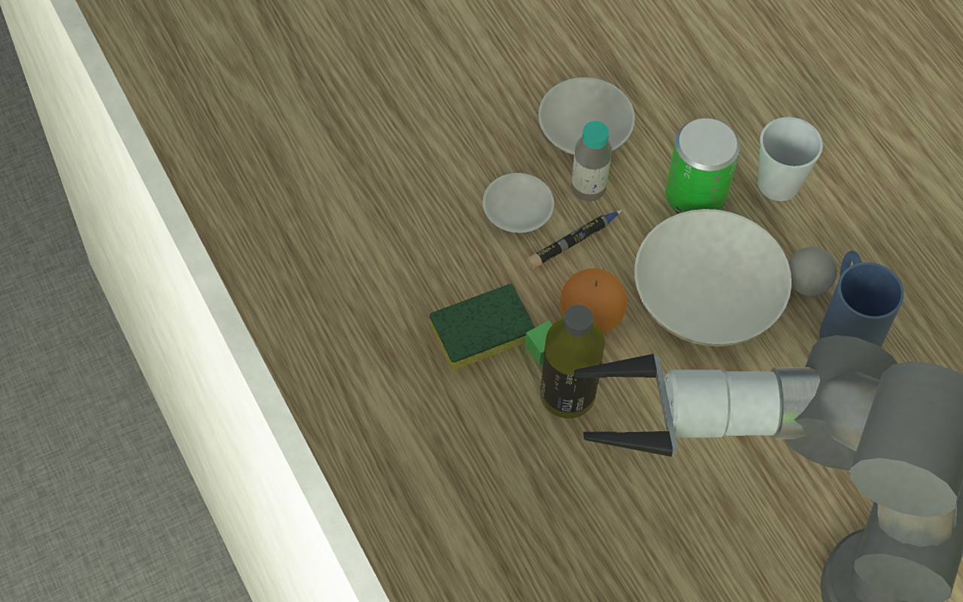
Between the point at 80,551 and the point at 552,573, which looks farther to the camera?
the point at 80,551

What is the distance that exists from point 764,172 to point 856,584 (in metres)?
0.51

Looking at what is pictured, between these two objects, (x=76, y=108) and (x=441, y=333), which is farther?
(x=441, y=333)

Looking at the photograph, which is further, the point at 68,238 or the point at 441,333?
the point at 68,238

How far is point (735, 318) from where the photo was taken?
1.92 metres

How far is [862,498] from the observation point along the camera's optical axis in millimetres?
1815

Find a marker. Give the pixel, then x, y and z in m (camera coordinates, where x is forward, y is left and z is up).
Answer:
(570, 240), at (1.956, -0.104, 0.071)

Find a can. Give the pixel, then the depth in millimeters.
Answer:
(702, 165), 1897 millimeters

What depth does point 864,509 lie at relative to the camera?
180.9 centimetres

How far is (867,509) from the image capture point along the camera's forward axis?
5.935 feet

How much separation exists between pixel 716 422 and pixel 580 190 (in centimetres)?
42.6

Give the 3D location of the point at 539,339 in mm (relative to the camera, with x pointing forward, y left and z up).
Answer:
(1871, -64, -42)

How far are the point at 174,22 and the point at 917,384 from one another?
3.609 ft

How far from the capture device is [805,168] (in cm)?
193.3

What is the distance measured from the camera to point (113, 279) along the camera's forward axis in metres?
2.28

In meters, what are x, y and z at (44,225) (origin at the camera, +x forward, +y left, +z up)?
(2.695, 0.701, 0.121)

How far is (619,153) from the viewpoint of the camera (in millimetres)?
2037

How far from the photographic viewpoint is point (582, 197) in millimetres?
1996

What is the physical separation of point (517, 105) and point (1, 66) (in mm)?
1173
